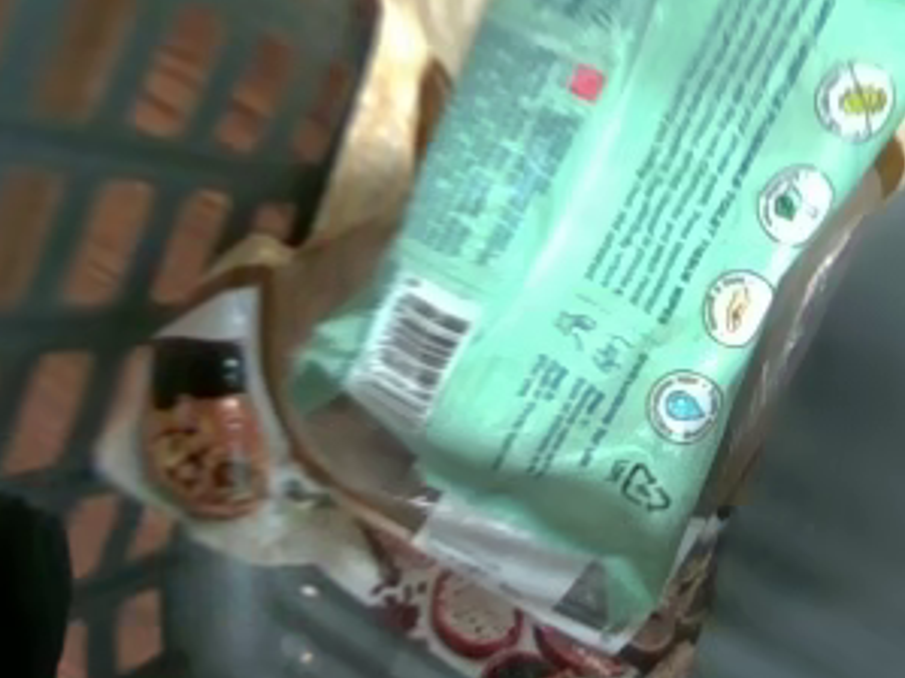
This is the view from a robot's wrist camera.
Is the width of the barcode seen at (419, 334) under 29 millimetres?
yes
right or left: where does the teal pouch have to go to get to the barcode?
left
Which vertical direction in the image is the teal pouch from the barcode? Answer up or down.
up
